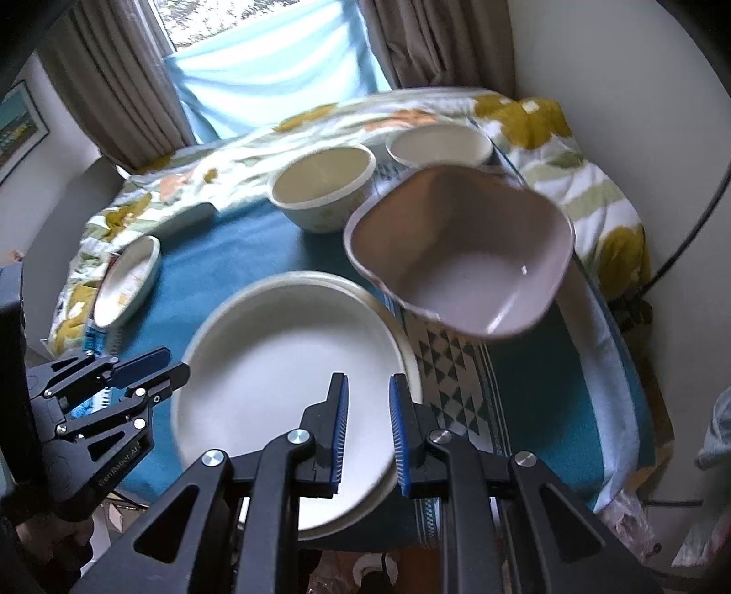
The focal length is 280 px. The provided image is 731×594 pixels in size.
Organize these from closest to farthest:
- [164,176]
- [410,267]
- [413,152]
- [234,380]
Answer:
[234,380]
[410,267]
[413,152]
[164,176]

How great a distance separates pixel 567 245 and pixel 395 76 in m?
1.38

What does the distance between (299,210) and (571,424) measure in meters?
0.28

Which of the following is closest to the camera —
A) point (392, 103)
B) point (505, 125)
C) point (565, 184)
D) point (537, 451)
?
point (537, 451)

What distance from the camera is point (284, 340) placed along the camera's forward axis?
0.21 m

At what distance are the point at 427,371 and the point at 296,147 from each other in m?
0.91

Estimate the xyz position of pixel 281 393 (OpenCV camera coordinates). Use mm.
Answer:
(-62, 59, 191)

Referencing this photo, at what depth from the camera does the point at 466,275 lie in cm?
22.6

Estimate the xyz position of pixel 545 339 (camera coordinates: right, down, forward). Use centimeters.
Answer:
(14.1, 2.1, 18.7)

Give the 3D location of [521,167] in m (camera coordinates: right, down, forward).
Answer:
(0.390, -0.362, 0.555)

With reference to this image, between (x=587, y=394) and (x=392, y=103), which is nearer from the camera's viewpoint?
(x=587, y=394)

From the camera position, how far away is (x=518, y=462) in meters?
0.06

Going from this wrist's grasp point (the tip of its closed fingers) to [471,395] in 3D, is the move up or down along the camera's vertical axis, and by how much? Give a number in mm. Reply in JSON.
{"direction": "down", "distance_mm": 22}

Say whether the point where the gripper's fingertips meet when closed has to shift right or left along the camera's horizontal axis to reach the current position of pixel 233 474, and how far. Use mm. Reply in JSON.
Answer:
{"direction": "left", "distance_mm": 39}

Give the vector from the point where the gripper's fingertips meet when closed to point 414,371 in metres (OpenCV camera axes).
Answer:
(0.026, -0.003, 0.028)

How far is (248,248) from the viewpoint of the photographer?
1.030 feet

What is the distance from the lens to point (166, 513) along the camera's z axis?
41 mm

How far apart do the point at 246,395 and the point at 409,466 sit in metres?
0.16

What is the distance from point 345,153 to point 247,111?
1.35 meters

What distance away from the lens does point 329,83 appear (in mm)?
1063

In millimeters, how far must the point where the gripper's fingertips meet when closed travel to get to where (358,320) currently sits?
65

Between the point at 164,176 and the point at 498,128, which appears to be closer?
the point at 498,128

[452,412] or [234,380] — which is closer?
[452,412]

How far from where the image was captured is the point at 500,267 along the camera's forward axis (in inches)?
8.72

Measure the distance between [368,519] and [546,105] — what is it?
929mm

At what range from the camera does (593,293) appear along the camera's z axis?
153 mm

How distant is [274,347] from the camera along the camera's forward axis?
0.21 metres
